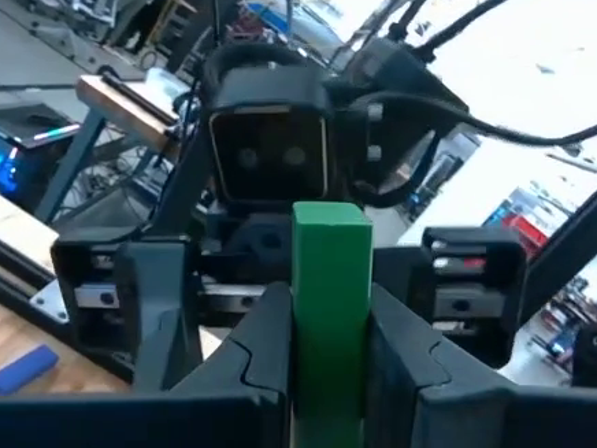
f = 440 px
depth to point (x=162, y=10): 519.1 cm
depth gap point (x=404, y=59) vs the green block at (x=329, y=302): 11.9 cm
measured depth of point (x=299, y=85): 16.4 cm
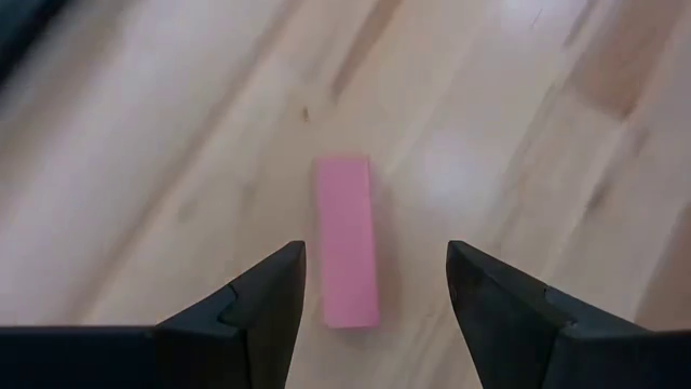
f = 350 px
depth to the pink block at (x=346, y=240): 16.0 cm
measured depth of point (x=412, y=97): 18.1 cm
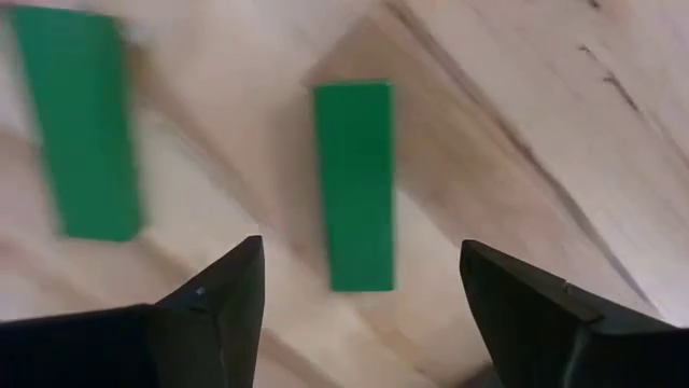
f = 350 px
depth to point (x=587, y=250): 13.9 cm
measured depth of point (x=188, y=208): 13.7 cm
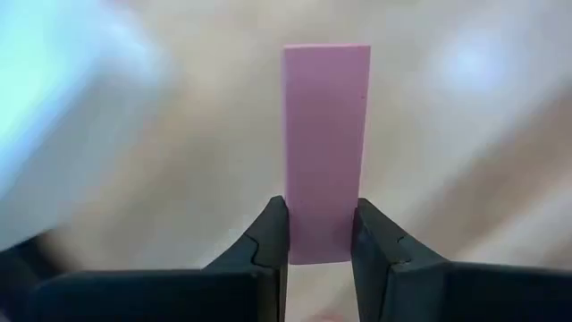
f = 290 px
depth to the pink block at (x=324, y=134): 8.6 cm
measured depth of point (x=378, y=217): 8.6 cm
